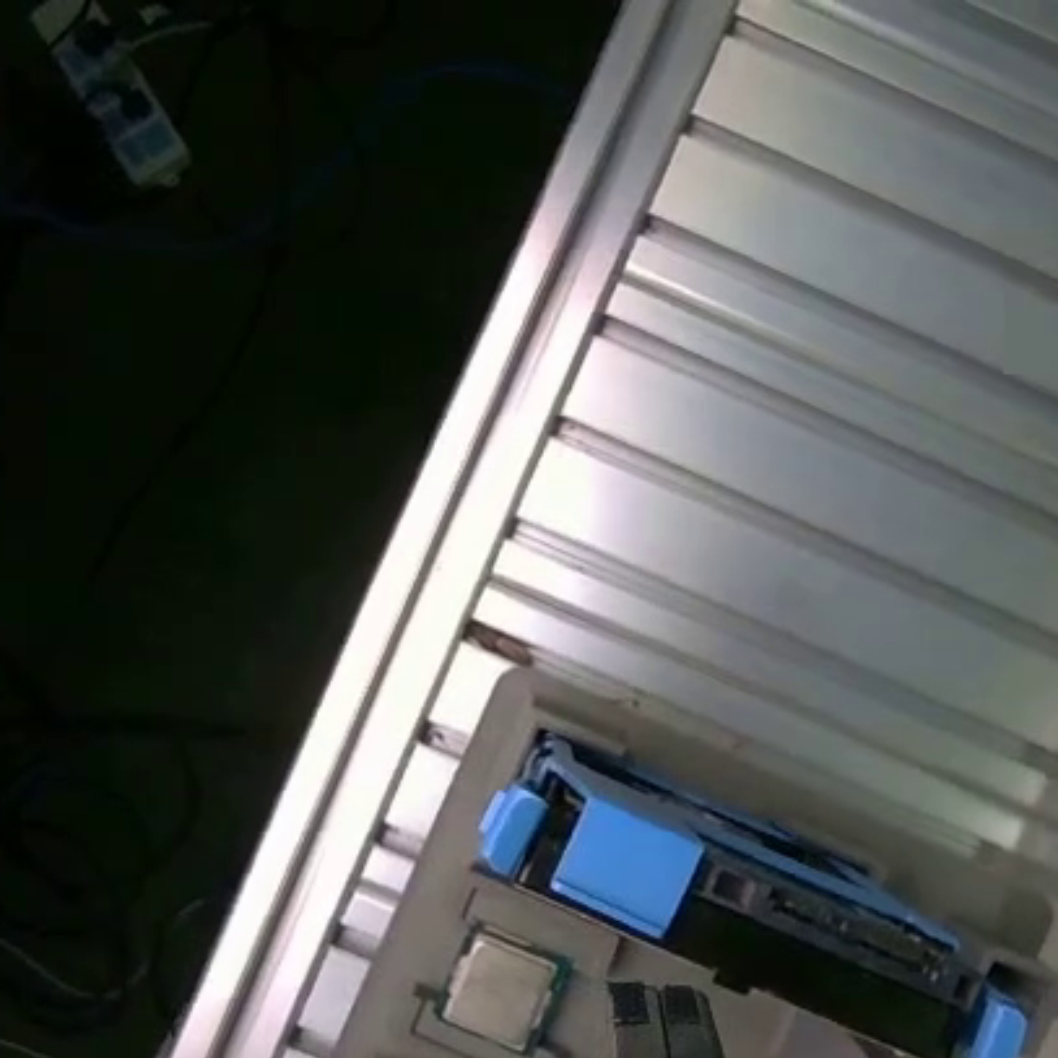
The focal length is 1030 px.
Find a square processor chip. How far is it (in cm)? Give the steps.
Location: (505, 986)
Edge pixels: (456, 972), (546, 1011)
Apparent span = √((546 - 456)² + (1011 - 972)²) = 98 px
Actual span ≈ 3.4 cm
Distance = focal length × actual span / apparent span = 1030 × 3.4 / 98 = 35.7 cm
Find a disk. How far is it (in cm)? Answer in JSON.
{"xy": [760, 895], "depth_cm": 21.5}
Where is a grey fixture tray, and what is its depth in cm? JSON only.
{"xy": [453, 874], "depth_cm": 35.8}
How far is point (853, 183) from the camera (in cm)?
37.1
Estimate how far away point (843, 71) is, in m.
0.370
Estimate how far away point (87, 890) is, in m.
1.189
